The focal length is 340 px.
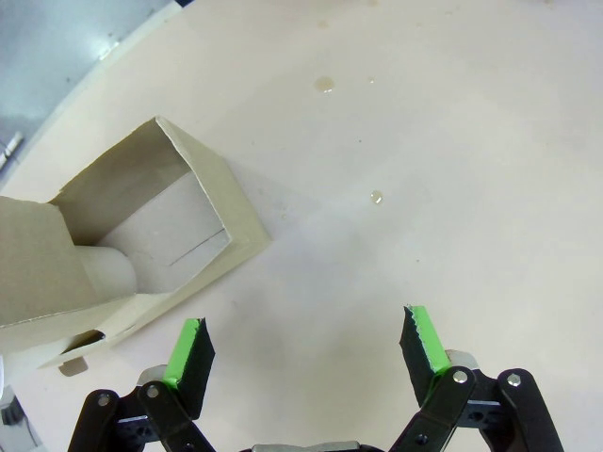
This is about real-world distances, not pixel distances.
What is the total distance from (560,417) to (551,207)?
182 millimetres

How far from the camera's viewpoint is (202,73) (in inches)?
10.36

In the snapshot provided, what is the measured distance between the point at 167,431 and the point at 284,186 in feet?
0.631

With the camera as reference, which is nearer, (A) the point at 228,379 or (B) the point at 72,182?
(B) the point at 72,182

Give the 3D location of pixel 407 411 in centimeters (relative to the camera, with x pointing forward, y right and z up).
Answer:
(22.2, 7.9, -13.4)

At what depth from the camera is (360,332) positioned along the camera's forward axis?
0.759 ft

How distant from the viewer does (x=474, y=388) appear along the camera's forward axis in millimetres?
84

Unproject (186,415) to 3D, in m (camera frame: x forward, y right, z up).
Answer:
(0.082, -0.032, -0.051)

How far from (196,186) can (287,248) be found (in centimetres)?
8.6

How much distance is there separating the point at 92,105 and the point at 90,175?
0.511 feet

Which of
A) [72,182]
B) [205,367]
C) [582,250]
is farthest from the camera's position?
[582,250]

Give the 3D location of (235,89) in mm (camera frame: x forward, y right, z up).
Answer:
(257, -54, 114)

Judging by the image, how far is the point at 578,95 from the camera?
0.216 metres

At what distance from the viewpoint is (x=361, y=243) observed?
236mm

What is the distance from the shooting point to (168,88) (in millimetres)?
267

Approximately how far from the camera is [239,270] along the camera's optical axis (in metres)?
0.247

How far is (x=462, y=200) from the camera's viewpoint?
0.746ft

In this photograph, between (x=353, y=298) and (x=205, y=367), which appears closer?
(x=205, y=367)

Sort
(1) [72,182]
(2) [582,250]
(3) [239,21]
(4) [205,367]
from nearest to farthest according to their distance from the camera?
(4) [205,367]
(1) [72,182]
(2) [582,250]
(3) [239,21]

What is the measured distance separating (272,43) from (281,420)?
30.3 cm

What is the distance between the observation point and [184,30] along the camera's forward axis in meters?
0.270

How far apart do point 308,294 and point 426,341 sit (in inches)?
5.20

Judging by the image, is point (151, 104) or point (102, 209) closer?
point (102, 209)
